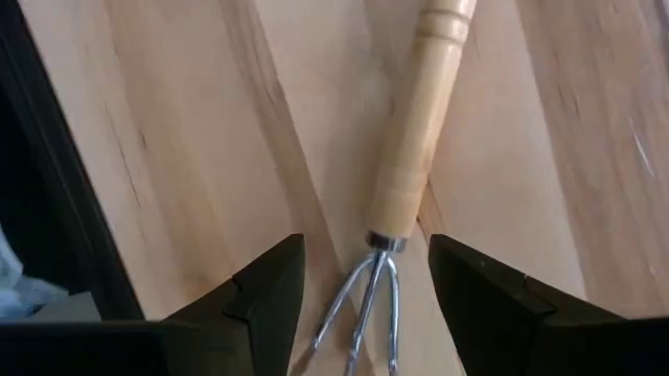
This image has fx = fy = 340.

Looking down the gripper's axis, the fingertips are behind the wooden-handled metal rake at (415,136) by 21 mm.
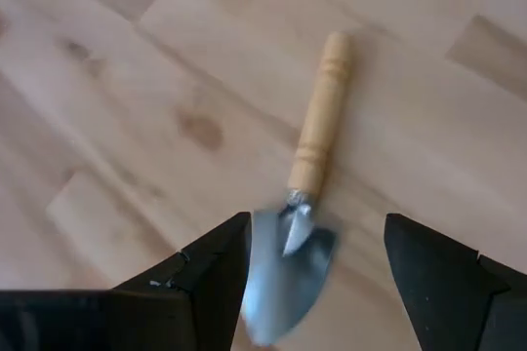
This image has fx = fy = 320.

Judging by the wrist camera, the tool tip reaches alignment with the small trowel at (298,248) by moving down.
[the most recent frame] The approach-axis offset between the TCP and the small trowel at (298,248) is 54 mm.
